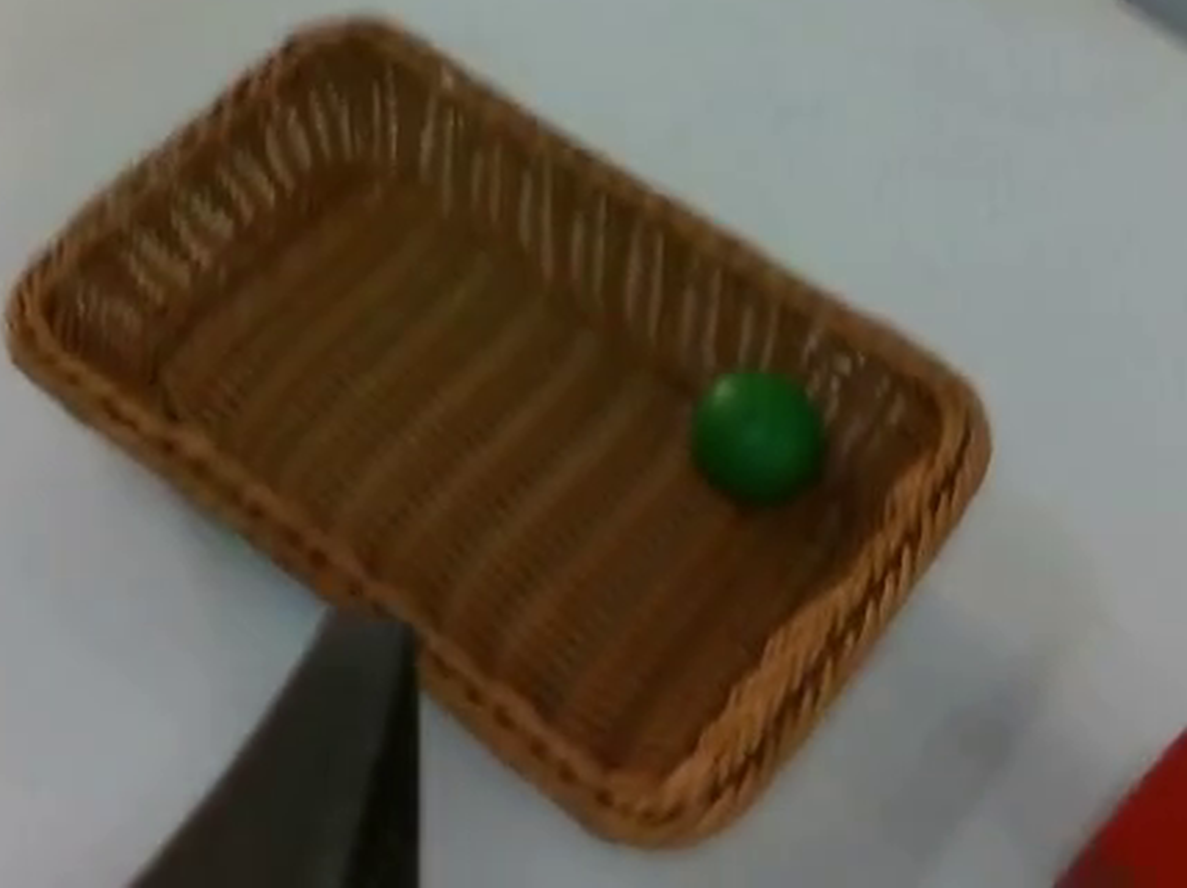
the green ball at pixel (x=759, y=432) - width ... 4.3 cm
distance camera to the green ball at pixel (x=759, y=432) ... 55.3 cm
